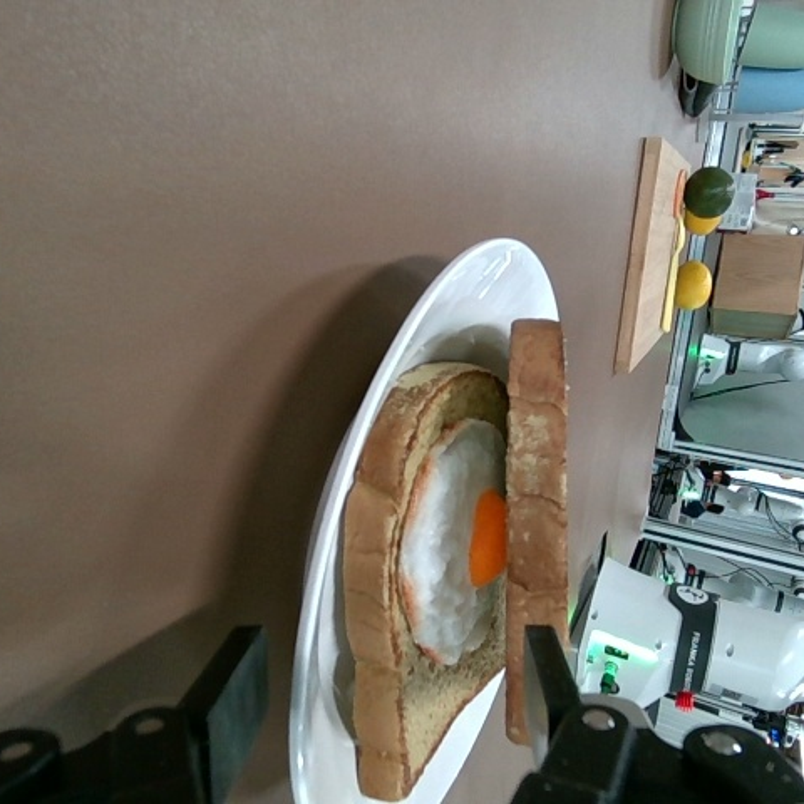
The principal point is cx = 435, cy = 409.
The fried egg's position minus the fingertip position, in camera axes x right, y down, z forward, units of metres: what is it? (0.017, -0.024, 0.055)
